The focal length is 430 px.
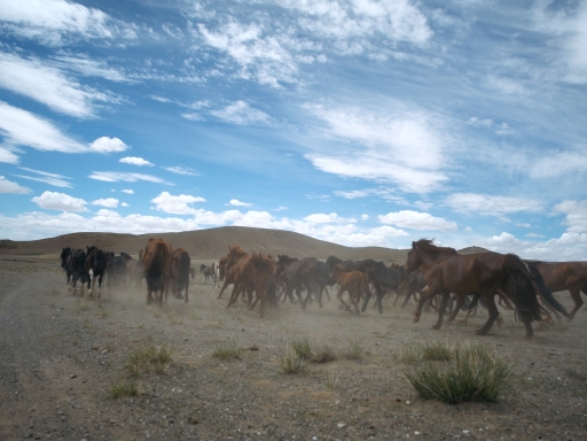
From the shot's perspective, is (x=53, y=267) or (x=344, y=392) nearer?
(x=344, y=392)

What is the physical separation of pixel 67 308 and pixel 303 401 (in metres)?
11.3

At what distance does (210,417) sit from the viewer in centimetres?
484

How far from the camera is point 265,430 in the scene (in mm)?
4477

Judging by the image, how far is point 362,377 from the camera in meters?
6.04

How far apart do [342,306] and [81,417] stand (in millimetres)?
13229

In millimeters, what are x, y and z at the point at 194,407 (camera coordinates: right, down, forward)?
(-1164, 2202, 5147)

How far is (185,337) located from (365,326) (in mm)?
5206

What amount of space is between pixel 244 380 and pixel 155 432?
5.50 ft

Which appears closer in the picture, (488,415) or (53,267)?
(488,415)

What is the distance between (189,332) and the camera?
32.3ft

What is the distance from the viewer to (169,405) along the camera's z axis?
204 inches

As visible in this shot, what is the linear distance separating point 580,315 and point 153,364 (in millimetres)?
17396

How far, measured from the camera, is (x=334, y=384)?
5.65 metres

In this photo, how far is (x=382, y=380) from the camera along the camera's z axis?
19.2 ft

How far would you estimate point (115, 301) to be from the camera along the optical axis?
16941mm

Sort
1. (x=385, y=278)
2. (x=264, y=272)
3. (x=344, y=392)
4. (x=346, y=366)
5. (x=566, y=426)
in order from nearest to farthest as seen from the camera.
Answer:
(x=566, y=426) → (x=344, y=392) → (x=346, y=366) → (x=264, y=272) → (x=385, y=278)

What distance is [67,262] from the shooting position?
21669 millimetres

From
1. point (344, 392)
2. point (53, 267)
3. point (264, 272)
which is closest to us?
point (344, 392)

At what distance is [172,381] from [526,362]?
5.48 meters

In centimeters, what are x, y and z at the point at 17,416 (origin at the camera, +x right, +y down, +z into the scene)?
(-308, 219, 496)

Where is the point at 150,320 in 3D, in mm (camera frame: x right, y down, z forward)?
(-3818, 2703, 11760)

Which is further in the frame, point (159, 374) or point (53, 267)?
point (53, 267)
